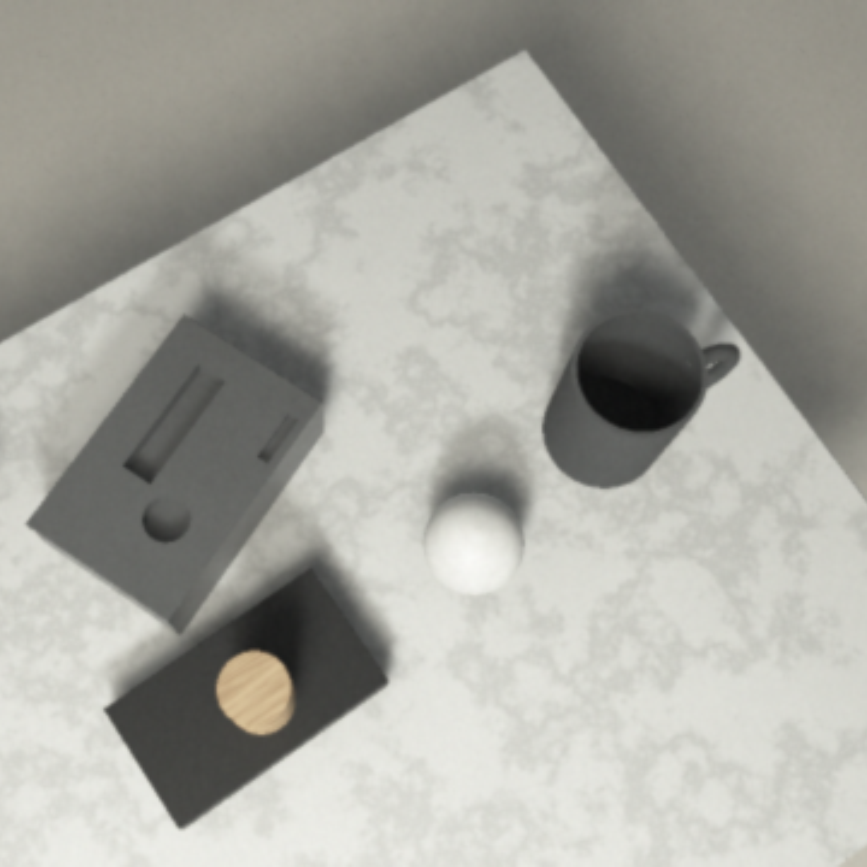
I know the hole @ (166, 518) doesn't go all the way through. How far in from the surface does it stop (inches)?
0.5 in

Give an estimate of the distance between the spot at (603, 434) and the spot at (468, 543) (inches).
3.8 in

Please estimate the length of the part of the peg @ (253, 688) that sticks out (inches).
2.5 in

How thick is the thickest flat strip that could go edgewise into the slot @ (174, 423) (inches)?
0.8 in

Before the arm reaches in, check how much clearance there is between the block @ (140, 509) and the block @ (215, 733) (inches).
0.6 in

